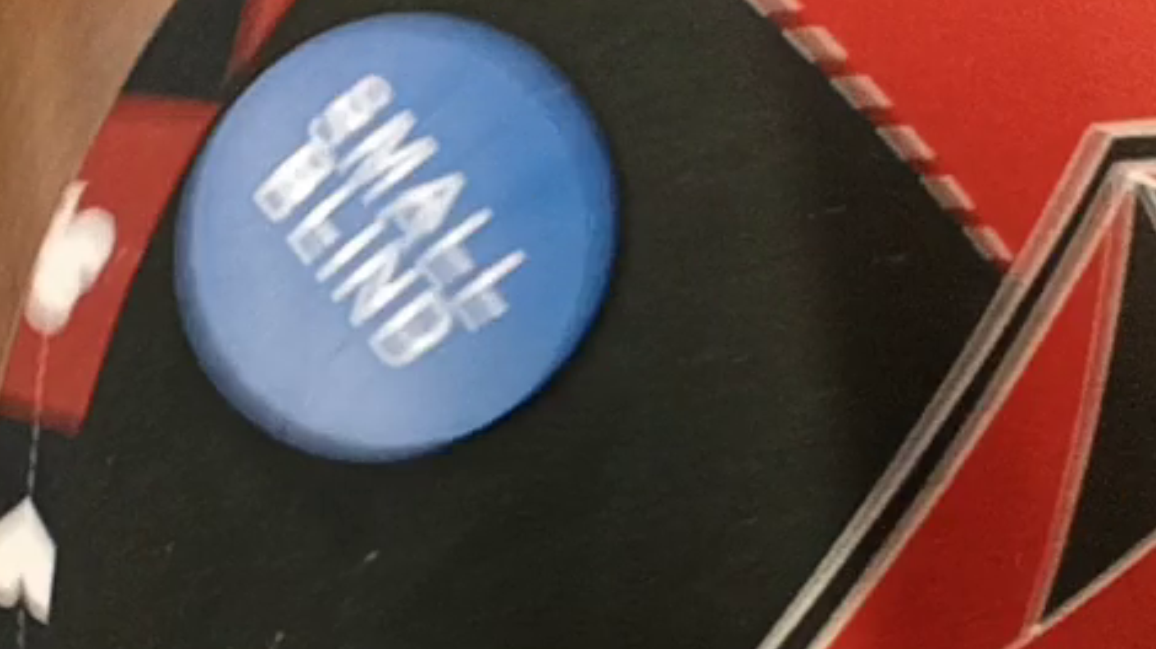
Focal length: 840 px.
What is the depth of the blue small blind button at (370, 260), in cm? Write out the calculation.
True size ≈ 5.4 cm
Endpoints: (231, 400), (558, 73)
Apparent size = √((558 - 231)² + (400 - 73)²) = 462 px
Distance from the camera = focal length · true size / apparent size = 840 · 5.4 / 462 = 9.8 cm
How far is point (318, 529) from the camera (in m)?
0.097
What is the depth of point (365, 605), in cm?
9.7
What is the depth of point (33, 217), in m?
0.102
